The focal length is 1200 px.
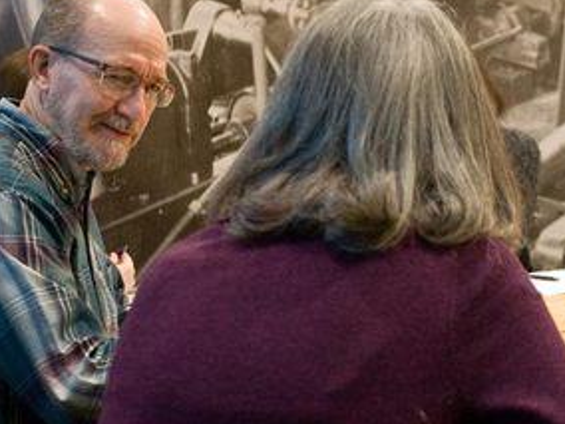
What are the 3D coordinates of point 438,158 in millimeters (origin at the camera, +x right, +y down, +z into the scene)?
(148, -51, 1132)

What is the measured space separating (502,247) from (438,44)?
21 centimetres

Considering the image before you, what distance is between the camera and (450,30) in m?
1.18

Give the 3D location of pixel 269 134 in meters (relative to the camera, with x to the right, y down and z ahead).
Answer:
(-0.01, -0.08, 1.20)

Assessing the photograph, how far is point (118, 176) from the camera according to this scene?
4.45 m

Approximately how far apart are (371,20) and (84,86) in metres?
0.90

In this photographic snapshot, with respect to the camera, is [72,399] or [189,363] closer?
[189,363]

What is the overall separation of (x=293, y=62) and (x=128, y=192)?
11.0 feet

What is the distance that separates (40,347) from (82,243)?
284 millimetres

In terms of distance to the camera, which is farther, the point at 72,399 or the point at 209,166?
the point at 209,166

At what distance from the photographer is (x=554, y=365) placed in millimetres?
1027

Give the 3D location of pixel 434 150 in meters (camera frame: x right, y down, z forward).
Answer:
(0.14, -0.06, 1.13)

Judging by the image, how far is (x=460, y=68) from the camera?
3.81 ft

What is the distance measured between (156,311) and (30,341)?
1.64 feet

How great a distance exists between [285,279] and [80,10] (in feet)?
3.41

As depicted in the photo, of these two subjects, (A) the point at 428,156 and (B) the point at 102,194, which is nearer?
(A) the point at 428,156

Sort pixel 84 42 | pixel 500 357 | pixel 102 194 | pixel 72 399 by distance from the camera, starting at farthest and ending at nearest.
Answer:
1. pixel 102 194
2. pixel 84 42
3. pixel 72 399
4. pixel 500 357

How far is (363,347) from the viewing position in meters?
1.02

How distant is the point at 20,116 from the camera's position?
181cm

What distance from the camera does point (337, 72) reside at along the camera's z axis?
3.79 ft

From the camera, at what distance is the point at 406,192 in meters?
1.09

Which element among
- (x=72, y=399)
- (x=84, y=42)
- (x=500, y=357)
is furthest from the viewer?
(x=84, y=42)

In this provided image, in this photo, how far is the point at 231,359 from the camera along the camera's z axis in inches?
41.1
